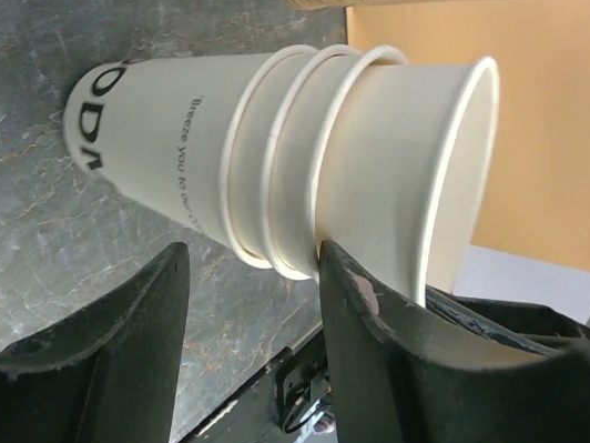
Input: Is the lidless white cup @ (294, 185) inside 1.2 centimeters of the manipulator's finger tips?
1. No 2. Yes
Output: 1
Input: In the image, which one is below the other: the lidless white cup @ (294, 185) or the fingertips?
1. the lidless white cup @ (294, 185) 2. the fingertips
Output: 2
